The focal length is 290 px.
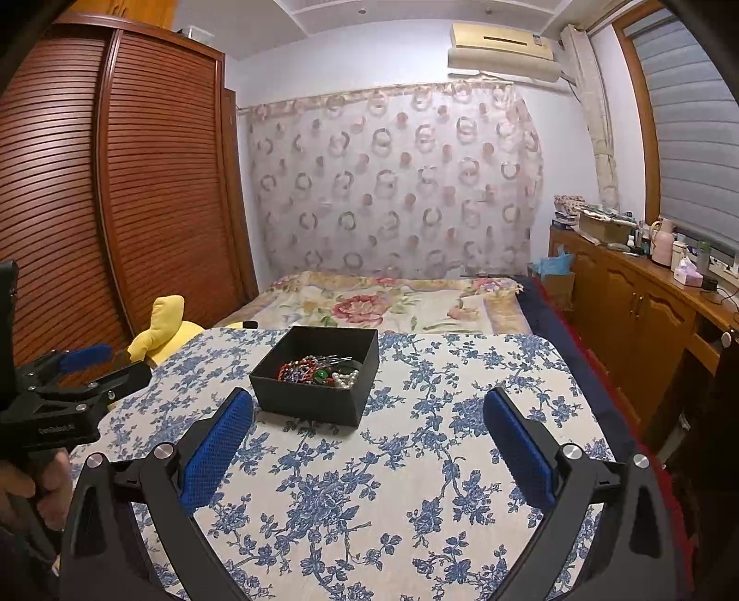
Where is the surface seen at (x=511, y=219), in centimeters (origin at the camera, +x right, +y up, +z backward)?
(108.4, 69.7, -187.0)

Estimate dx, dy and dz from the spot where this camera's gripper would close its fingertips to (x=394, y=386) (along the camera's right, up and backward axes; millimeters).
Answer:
(33, -59, -230)

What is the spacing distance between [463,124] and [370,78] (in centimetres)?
79.7

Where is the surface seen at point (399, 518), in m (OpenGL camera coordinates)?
(0.026, -0.174, -0.193)

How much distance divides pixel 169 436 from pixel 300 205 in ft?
7.001

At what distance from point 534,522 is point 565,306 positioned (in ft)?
6.062

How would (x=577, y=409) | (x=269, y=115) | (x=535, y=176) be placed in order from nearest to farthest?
(x=577, y=409) → (x=535, y=176) → (x=269, y=115)

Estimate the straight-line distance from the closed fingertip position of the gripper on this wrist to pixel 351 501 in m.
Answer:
0.157

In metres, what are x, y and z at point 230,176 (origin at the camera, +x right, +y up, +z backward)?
(-0.722, 0.710, -1.251)

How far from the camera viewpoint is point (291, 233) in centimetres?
224.2

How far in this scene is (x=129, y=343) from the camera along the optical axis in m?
0.735

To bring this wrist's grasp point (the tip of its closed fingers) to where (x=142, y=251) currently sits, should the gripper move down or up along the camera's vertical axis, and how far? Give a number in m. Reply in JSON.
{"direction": "up", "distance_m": 0.253}

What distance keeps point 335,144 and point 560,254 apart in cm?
184.7

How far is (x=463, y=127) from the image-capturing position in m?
1.677

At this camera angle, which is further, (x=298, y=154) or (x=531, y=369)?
(x=298, y=154)

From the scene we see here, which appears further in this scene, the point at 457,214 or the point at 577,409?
the point at 457,214

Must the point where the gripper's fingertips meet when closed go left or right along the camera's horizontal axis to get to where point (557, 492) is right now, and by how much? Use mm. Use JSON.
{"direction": "right", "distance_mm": 49}

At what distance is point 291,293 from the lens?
1.392 m

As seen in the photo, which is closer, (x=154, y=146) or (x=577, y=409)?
(x=577, y=409)

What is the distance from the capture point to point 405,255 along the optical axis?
217.2 centimetres

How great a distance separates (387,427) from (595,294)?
1.648 metres

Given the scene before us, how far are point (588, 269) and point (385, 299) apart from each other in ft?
4.201

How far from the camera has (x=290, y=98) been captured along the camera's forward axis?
177.2 centimetres

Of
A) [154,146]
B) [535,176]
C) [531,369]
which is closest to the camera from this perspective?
[531,369]

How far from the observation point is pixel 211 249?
3.835 ft

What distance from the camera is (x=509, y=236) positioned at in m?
1.931

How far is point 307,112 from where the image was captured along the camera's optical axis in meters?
1.800
